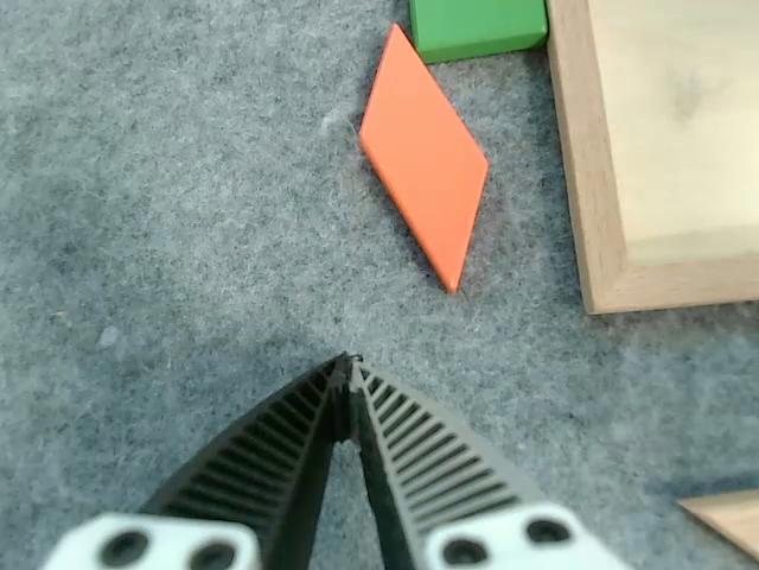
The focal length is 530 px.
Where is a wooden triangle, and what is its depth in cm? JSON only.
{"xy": [731, 513], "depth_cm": 11.4}
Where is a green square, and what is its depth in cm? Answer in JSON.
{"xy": [452, 29], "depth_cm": 14.3}
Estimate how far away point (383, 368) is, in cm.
13.8
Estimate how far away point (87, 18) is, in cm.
17.2
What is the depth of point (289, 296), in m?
0.15
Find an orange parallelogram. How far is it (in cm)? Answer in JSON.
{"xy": [431, 165], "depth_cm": 13.6}
